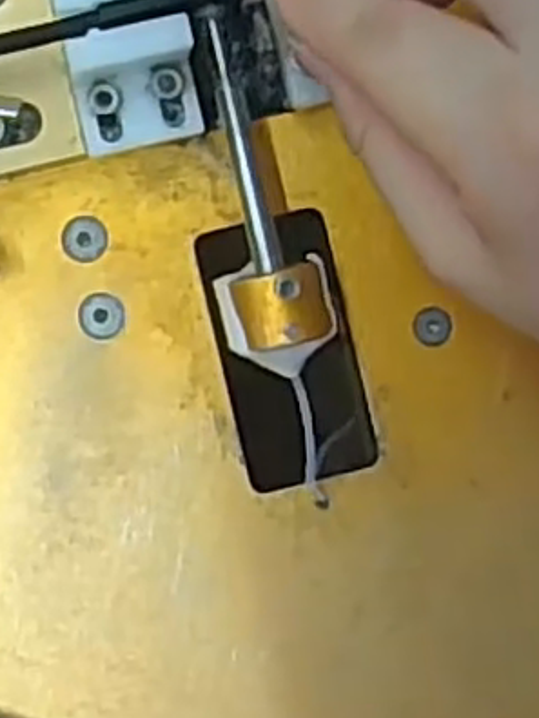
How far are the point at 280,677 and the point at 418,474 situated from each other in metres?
0.055

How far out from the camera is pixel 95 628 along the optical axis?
0.860 feet

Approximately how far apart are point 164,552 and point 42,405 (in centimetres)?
4.3

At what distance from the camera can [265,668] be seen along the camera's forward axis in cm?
26.9

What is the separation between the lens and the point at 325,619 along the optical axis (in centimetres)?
27.1

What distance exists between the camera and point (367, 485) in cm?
27.0

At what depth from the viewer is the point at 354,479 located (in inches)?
10.60

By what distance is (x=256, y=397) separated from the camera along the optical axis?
0.264m

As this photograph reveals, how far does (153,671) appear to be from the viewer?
0.870ft

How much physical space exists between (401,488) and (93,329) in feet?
0.258

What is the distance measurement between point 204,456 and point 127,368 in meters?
0.026

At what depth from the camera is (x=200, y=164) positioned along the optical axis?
26.0 centimetres

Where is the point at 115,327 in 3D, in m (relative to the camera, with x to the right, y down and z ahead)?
(-0.035, -0.007, 0.259)

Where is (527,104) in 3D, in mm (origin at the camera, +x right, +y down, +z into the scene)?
(39, -39, 180)

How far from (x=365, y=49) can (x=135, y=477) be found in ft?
0.359

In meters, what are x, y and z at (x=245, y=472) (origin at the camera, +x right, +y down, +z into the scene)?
(-0.006, 0.025, 0.265)

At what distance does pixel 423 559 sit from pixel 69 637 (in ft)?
0.268

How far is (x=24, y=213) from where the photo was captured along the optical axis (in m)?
0.253
